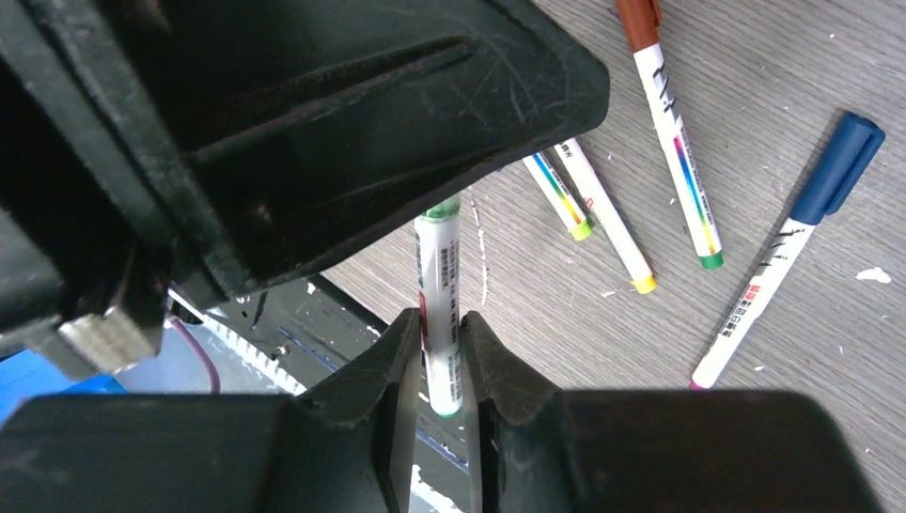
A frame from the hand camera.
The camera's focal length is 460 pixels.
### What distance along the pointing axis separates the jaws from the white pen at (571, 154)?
approx. 9.0cm

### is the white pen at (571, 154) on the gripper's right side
yes

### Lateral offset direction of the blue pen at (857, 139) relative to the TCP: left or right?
right

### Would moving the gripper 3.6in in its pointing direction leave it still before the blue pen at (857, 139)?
no

